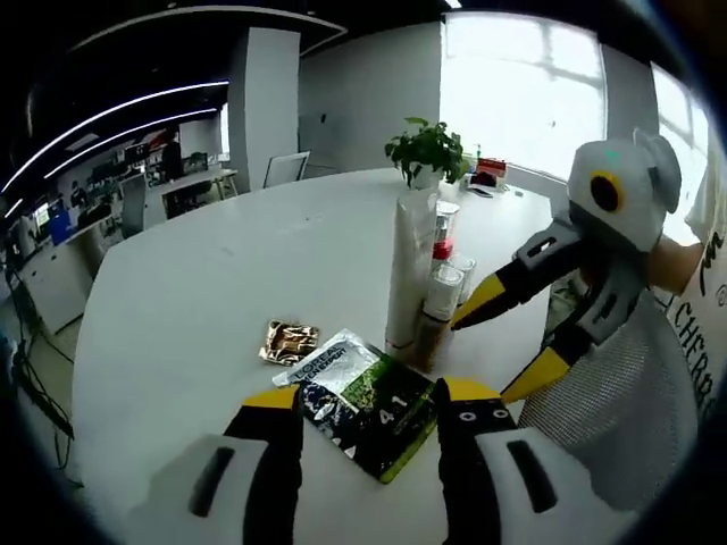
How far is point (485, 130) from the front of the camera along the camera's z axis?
190.2 cm

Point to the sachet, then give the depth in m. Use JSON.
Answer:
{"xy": [368, 412], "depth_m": 0.205}

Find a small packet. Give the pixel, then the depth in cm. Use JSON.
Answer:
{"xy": [290, 340], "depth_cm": 28.0}

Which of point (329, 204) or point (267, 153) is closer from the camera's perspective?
point (329, 204)

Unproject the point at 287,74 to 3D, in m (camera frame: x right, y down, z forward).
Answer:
(-0.985, -2.412, 2.064)

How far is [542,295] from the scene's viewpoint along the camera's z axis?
371 millimetres

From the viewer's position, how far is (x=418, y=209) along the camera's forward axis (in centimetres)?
17.2

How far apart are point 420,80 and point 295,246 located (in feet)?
8.641

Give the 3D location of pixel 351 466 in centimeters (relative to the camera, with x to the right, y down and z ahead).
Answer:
(-1.5, 16.9, 15.8)

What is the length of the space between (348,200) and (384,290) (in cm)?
54.7

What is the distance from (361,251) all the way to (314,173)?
11.391 ft

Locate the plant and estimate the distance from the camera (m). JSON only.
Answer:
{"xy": [427, 148], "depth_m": 0.898}

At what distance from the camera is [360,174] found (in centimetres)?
136.7

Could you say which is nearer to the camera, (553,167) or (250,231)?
(250,231)

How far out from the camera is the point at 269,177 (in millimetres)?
1108

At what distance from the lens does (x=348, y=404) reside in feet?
0.692

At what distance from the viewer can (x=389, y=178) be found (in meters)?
1.254

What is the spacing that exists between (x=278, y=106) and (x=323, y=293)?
292.4 centimetres

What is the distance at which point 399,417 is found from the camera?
0.201 m

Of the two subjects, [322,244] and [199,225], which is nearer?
[322,244]
